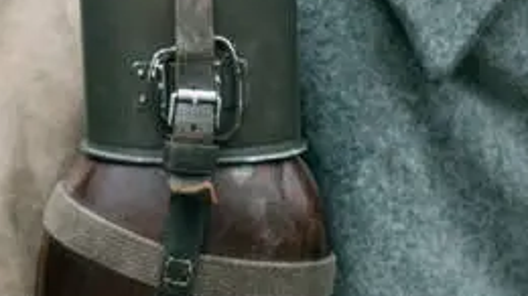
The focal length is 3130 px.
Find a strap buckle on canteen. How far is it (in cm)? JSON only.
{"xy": [200, 100], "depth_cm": 136.2}
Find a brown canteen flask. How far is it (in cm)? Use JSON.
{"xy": [183, 207], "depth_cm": 136.9}
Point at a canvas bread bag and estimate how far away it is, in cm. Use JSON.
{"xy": [11, 71], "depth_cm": 146.6}
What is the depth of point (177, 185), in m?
1.363
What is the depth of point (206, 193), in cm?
136.4
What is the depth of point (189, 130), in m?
1.361
